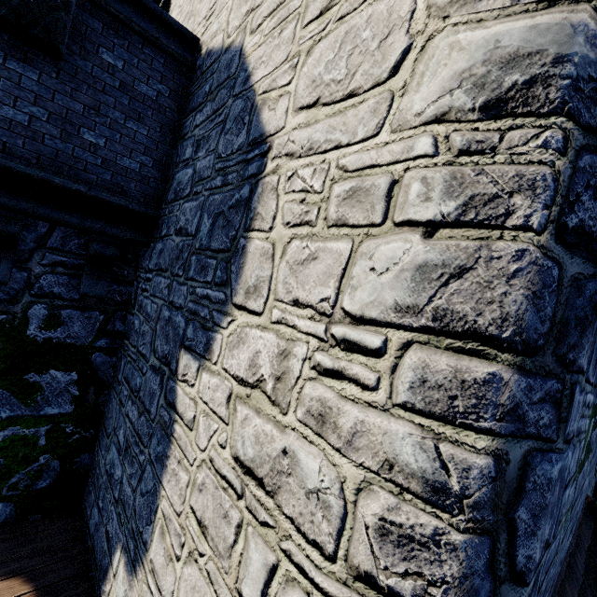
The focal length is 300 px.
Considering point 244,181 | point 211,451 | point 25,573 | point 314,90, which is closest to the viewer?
point 314,90

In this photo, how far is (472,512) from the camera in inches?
43.9

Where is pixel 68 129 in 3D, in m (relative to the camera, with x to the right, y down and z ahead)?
(-2.63, -1.94, 3.42)

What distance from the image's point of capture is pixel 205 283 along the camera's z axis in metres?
2.68

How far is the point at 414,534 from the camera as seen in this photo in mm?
1168

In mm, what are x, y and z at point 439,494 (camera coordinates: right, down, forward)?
(542, 753, 1145)

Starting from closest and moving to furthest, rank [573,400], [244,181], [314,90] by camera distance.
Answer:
[573,400] → [314,90] → [244,181]

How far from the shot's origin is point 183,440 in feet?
8.12

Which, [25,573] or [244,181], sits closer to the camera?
[244,181]

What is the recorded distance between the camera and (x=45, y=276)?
387 cm

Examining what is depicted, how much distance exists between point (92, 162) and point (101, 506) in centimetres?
431

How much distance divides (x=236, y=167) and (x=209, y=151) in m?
0.80

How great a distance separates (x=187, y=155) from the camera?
369 centimetres

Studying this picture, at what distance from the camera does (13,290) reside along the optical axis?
369cm

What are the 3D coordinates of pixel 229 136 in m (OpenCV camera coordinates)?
(-0.65, -1.54, 2.84)

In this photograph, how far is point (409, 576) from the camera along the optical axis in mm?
1160

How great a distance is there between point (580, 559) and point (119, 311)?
655cm

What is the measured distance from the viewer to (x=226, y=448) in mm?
2000

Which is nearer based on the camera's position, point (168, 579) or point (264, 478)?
point (264, 478)

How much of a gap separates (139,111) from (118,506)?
15.6 ft

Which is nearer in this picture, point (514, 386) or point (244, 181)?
point (514, 386)

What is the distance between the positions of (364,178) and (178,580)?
2973 millimetres

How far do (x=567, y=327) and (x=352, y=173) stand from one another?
46.6 inches
